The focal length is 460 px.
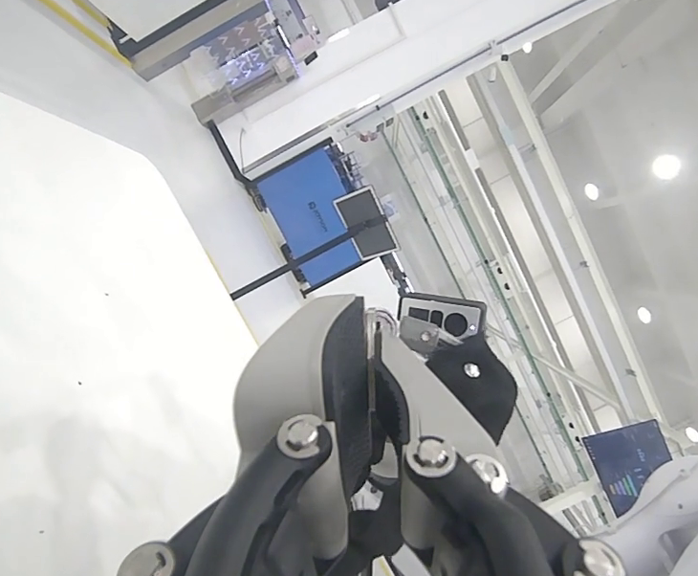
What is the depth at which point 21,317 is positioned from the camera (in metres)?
0.34

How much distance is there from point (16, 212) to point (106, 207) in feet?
0.53

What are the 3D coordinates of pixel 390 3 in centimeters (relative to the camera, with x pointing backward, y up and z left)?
(-421.7, 253.5, -37.2)

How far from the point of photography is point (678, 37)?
3.87 metres

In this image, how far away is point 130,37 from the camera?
10.629 feet

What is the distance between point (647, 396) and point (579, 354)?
2.951 ft

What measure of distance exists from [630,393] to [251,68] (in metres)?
5.23

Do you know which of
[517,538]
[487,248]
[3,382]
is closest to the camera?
[517,538]

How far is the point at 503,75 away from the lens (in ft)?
15.46

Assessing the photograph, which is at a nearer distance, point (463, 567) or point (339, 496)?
point (463, 567)

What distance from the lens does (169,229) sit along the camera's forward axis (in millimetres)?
705

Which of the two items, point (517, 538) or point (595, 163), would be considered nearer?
point (517, 538)

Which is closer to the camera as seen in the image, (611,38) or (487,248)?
(611,38)

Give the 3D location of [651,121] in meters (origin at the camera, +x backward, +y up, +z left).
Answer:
(-4.246, 1.583, -2.850)

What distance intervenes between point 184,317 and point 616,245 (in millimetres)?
5441

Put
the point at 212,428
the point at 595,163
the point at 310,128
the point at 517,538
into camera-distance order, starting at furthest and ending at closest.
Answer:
1. the point at 595,163
2. the point at 310,128
3. the point at 212,428
4. the point at 517,538

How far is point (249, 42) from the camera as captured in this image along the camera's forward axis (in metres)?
4.02

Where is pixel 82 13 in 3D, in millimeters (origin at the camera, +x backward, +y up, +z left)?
(-2956, 1710, 1664)

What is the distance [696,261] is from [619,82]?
190.3 cm

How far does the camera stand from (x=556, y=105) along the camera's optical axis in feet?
16.52

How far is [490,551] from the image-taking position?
0.222ft

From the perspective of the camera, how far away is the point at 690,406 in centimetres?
490.8

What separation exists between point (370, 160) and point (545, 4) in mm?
2266
